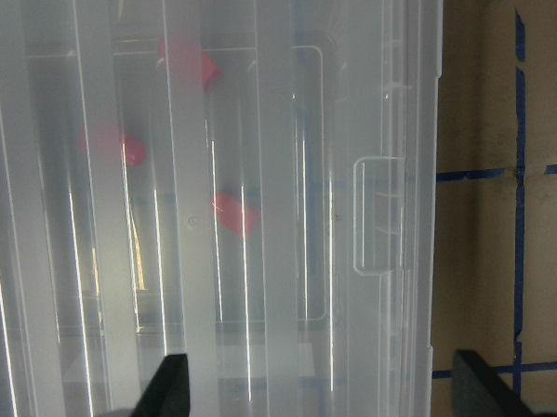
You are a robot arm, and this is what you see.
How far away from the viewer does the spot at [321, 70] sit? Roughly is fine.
321 millimeters
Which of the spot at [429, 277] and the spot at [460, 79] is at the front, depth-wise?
the spot at [429, 277]
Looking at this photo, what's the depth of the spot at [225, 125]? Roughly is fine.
323 millimeters
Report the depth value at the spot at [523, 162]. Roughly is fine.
474 millimeters
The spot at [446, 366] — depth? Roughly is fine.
514 millimeters
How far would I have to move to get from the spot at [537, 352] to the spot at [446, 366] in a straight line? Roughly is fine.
110 millimeters
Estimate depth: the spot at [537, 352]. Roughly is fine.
509 millimeters
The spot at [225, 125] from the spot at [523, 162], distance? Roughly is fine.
349 millimeters
